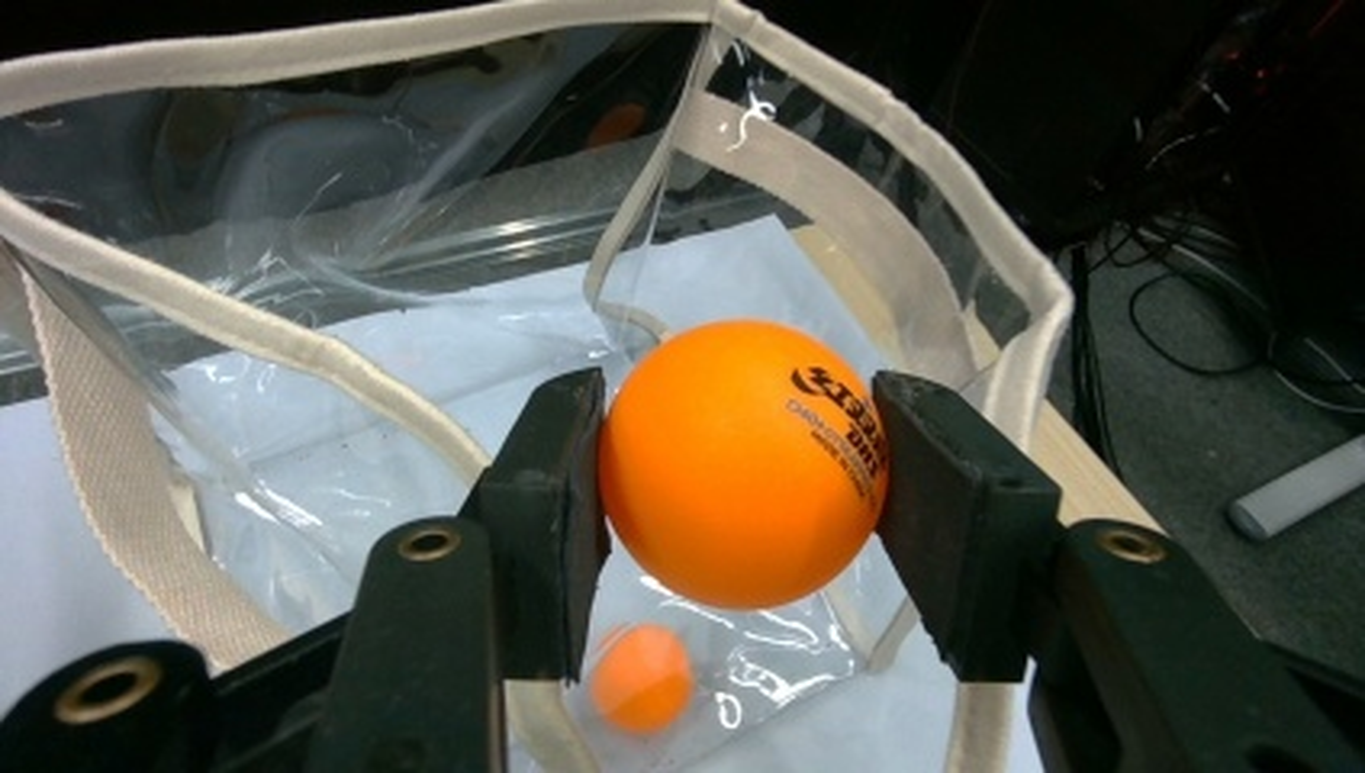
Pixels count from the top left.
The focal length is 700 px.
Estimate the true distance between the bag at (362, 220) and the orange ball at (642, 674). Answer in millimeters. Digits only.
Answer:
191
gripper aperture needed for the orange ball at (642, 674)? Answer in millimeters. Digits only.
Answer:
37
